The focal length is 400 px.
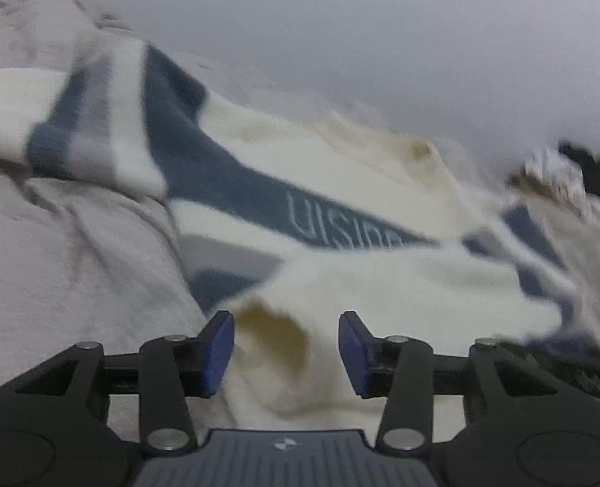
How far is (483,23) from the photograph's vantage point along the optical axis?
3.080 ft

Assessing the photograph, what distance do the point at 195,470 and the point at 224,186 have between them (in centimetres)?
25.8

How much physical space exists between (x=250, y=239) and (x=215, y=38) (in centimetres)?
101.1

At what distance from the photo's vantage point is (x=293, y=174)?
39.2 centimetres

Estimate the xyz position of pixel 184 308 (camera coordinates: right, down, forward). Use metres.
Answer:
(-0.056, 0.032, 0.189)

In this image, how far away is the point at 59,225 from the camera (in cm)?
22.3

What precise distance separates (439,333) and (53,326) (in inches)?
10.00

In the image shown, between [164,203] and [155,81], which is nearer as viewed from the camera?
[164,203]

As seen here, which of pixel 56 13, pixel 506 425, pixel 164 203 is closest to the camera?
pixel 506 425

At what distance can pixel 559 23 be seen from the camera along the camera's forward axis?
0.89 metres

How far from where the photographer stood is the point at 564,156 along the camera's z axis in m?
1.03

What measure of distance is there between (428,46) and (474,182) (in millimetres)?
571

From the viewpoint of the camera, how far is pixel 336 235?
334 millimetres

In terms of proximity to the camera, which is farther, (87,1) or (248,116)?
(87,1)

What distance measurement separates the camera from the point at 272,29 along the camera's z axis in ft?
3.35

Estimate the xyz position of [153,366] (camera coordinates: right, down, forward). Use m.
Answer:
(-0.035, 0.029, 0.088)

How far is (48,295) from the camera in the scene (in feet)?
0.62

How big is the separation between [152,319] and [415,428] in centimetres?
15.0

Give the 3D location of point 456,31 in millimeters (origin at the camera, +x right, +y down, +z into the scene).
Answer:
(451, -602, 966)

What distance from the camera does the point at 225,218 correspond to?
0.26m

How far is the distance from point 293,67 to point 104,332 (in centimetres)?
105.7

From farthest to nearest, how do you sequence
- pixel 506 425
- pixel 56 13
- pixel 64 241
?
pixel 56 13
pixel 64 241
pixel 506 425

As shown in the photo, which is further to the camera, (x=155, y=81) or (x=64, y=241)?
(x=155, y=81)
